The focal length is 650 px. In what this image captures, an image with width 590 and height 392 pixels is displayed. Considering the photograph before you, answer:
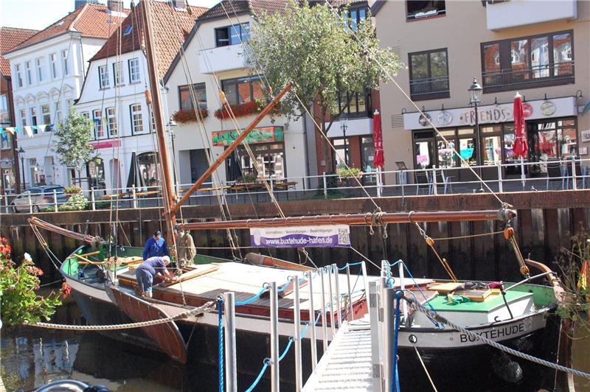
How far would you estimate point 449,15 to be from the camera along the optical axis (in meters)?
27.1

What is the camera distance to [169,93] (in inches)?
1395

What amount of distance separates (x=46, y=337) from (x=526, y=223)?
1392cm

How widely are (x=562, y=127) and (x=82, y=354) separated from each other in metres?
19.5

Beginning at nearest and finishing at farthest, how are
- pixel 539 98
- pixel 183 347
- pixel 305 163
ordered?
pixel 183 347
pixel 539 98
pixel 305 163

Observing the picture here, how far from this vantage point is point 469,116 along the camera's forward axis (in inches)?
1049

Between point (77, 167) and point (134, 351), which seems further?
point (77, 167)

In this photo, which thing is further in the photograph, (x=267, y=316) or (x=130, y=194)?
(x=130, y=194)

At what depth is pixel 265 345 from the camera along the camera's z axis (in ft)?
42.3

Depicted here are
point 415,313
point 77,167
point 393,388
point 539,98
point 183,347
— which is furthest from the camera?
point 77,167

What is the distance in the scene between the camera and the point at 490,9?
2573 centimetres

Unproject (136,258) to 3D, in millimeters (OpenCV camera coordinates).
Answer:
(-4653, 1833, 19188)

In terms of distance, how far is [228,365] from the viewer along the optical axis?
602 centimetres

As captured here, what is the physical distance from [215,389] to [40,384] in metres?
4.17

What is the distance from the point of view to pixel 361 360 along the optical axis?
29.6ft

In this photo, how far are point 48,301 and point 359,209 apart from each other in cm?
1219

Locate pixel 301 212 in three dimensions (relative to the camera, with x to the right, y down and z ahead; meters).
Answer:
(0.20, 0.53, 20.89)

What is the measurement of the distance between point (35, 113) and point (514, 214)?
44347 mm

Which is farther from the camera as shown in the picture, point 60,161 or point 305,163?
point 60,161

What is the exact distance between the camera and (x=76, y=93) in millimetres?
44062

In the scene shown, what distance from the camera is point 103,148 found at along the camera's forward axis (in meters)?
40.8

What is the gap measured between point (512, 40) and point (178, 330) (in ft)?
61.8

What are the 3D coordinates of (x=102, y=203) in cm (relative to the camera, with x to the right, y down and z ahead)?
(-807, 29, 2741)
